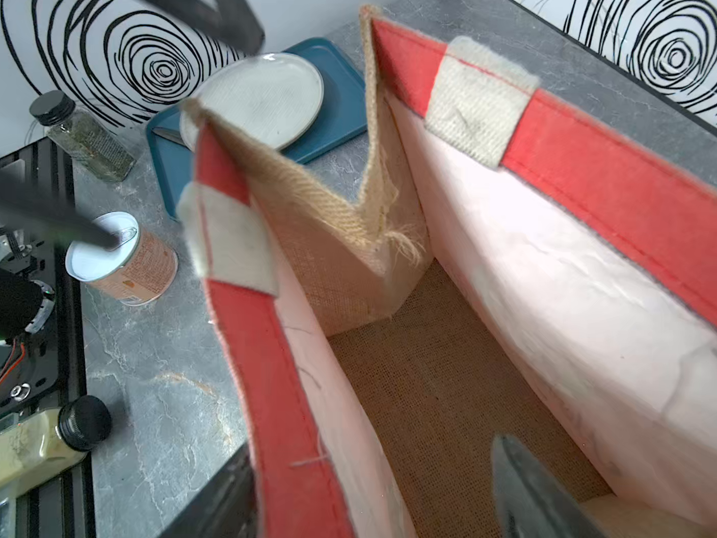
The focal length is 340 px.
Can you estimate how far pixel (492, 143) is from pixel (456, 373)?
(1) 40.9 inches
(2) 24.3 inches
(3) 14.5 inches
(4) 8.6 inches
(4)

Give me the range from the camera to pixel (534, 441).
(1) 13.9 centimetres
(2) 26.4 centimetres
(2)

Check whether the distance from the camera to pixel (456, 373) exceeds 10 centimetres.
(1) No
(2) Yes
(2)

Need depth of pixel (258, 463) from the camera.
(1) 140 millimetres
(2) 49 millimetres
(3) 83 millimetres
(3)

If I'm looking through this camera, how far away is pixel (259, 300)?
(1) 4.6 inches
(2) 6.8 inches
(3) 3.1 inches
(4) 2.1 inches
(1)

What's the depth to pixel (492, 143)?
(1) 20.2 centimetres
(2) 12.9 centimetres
(2)

